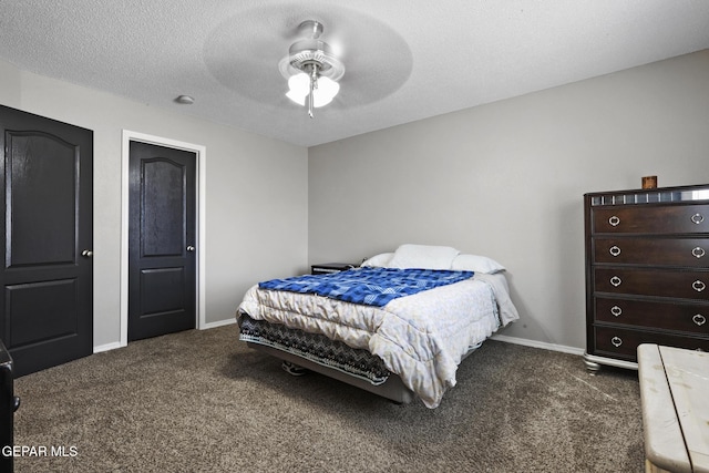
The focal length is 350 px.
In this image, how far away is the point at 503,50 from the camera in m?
2.59

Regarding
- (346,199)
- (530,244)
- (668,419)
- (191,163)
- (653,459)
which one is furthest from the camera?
(346,199)

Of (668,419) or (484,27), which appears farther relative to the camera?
(484,27)

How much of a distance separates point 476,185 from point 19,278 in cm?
413

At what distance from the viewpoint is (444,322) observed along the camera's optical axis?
203 cm

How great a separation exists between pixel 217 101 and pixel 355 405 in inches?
124

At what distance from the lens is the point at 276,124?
4262mm

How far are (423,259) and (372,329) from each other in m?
1.83

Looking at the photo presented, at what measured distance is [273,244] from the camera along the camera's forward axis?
4.85 m

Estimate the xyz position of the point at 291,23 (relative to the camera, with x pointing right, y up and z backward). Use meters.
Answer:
(-0.41, 1.40, -2.27)

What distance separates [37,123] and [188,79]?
1217mm

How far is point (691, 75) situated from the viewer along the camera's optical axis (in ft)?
8.77

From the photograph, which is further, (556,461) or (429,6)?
(429,6)

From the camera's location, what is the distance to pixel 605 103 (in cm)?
301

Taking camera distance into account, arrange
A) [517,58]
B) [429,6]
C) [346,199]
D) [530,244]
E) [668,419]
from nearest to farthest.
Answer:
[668,419]
[429,6]
[517,58]
[530,244]
[346,199]

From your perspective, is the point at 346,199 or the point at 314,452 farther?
the point at 346,199

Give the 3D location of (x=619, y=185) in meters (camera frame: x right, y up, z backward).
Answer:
(2.24, 0.43, -2.92)

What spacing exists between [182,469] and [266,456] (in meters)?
0.37

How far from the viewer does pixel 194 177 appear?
13.3 ft

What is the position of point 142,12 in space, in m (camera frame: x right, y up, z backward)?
(-1.32, 1.39, -2.14)

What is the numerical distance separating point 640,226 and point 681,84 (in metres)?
1.28

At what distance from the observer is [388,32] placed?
2375 millimetres

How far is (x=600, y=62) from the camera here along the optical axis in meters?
2.79
